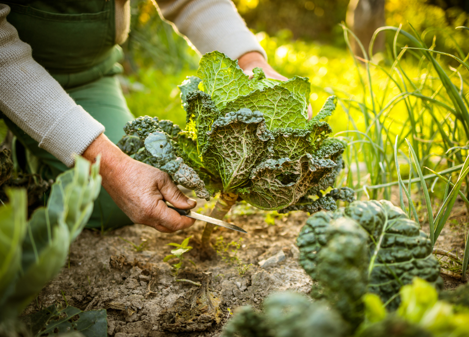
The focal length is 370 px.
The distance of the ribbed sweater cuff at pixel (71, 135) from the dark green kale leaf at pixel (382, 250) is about 477 millimeters.
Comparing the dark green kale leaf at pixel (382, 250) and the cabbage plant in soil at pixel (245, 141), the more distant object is the cabbage plant in soil.
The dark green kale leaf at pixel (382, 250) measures 156 millimeters across.
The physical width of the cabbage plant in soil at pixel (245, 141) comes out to 313 millimeters.
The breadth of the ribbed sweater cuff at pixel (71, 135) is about 88 millimeters.
